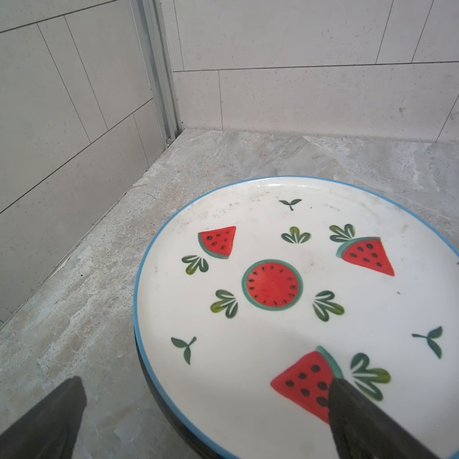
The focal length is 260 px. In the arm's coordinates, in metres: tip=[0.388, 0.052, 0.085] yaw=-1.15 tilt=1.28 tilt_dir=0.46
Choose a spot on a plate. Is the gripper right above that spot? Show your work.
Plate: pixel (299, 284)
Spot straight below the gripper: (213, 424)
Gap right in the image ≈ 0.061 m
Gap up in the image ≈ 0.075 m
Image right, in the arm's axes = (cos(yaw), sin(yaw)) = (cos(-1.15), sin(-1.15)) = (0.408, -0.913)
Image up, in the arm's axes = (-sin(yaw), cos(yaw)) = (0.913, 0.408)
Move = gap right * image right + gap up * image up = 0.061 * (0.408, -0.913) + 0.075 * (0.913, 0.408) = (0.093, -0.025) m
New position = tip + move = (0.388, 0.052) + (0.093, -0.025) = (0.481, 0.027) m
Length of the move = sqrt(0.093^2 + (-0.025)^2) = 0.096 m
Lined up (within 0.02 m)? 0.096 >= 0.02, so no
